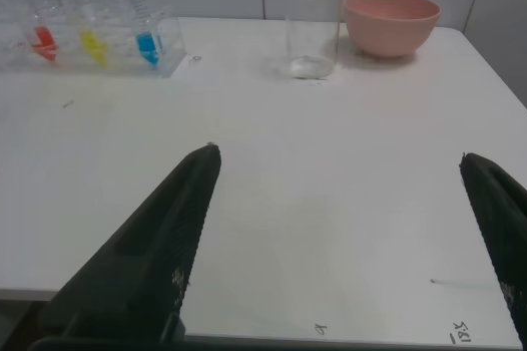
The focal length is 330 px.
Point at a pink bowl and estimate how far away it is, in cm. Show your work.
Location: (388, 28)
Edges: (347, 24), (434, 24)
Apparent size = 434 - 347 = 87 px
Real size ≈ 12.5 cm
Distance = focal length × real size / apparent size = 330 × 12.5 / 87 = 47.4 cm
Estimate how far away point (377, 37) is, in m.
0.469
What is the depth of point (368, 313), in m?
0.219
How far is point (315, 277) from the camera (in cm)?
23.8
